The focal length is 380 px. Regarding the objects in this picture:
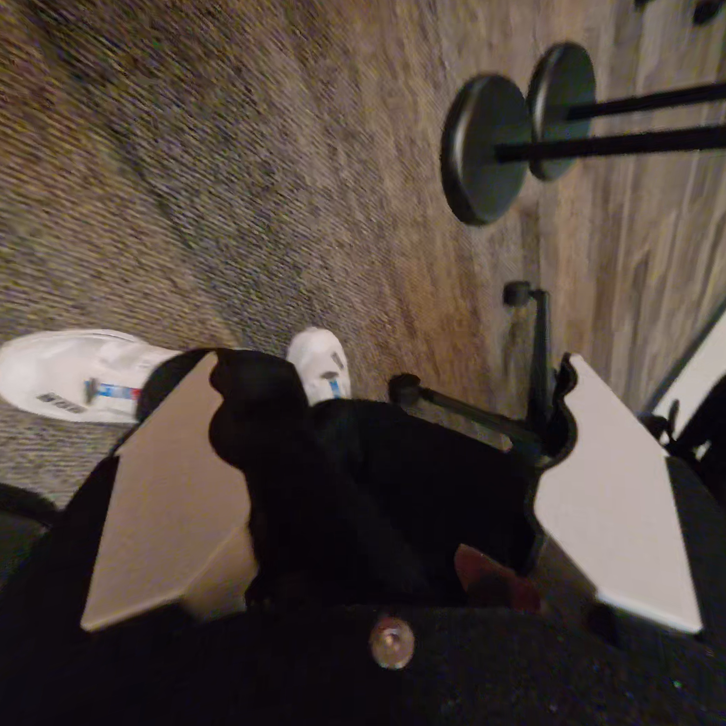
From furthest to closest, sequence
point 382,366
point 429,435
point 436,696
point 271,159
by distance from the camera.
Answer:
point 382,366 → point 271,159 → point 429,435 → point 436,696

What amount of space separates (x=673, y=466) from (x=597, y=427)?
1.7cm

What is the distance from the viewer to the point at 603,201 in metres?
1.05

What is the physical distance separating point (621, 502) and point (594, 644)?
0.03 m

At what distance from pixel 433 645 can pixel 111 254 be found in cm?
49.9

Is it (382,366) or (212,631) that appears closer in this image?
(212,631)

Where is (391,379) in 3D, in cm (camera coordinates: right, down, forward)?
(6.2, 3.6, 75.2)

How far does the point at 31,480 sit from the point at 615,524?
0.58 meters

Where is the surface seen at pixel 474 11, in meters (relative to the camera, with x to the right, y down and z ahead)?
(0.179, -0.549, 0.612)

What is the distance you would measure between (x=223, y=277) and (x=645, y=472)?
513 mm

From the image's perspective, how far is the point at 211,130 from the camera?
456mm

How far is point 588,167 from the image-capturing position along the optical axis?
950mm

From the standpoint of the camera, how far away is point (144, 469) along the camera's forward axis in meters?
0.08

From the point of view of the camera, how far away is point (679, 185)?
1.37 metres

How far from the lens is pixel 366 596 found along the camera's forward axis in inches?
7.11

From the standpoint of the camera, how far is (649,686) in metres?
0.04

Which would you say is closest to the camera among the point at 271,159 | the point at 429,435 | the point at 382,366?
the point at 429,435

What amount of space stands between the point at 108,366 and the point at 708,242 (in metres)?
2.61

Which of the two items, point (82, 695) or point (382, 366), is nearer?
point (82, 695)

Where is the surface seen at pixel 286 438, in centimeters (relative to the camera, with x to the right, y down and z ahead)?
(-6.0, 6.3, 30.7)

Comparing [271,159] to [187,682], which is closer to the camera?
[187,682]

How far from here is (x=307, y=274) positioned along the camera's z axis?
1.895ft

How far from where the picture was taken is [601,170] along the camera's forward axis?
994mm
